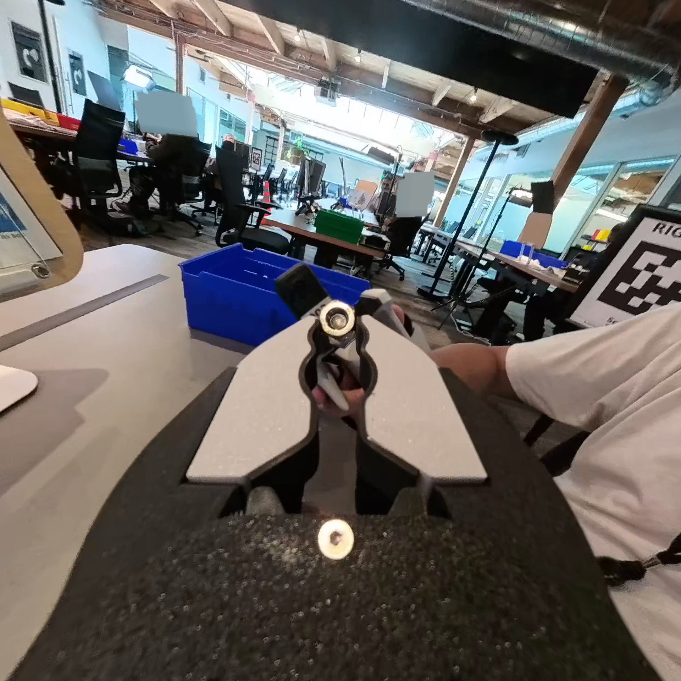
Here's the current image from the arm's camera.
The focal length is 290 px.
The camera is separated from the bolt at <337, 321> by 13.8 cm.
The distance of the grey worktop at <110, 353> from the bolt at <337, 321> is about 36.5 cm.
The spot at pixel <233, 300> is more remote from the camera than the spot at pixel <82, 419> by 14.3 cm.
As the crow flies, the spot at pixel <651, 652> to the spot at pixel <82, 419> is 54.4 cm.
